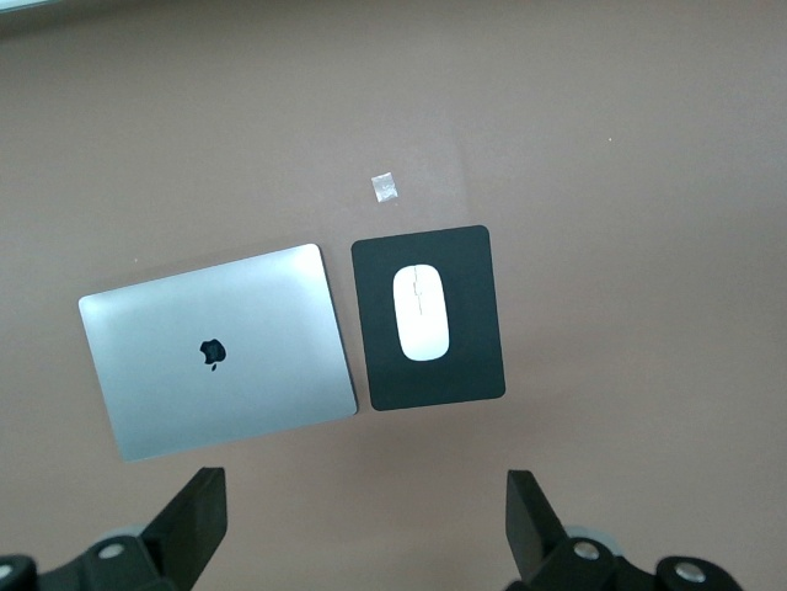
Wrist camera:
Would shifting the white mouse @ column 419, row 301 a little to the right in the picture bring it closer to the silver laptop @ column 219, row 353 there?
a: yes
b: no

b: no

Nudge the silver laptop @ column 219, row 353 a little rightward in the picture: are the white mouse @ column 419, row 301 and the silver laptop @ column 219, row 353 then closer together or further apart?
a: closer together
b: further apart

a: closer together

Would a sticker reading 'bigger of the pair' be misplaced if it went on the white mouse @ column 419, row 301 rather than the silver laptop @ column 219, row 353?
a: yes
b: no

a: yes

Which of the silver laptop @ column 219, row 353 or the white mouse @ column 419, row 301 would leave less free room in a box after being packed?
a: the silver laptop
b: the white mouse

a: the silver laptop

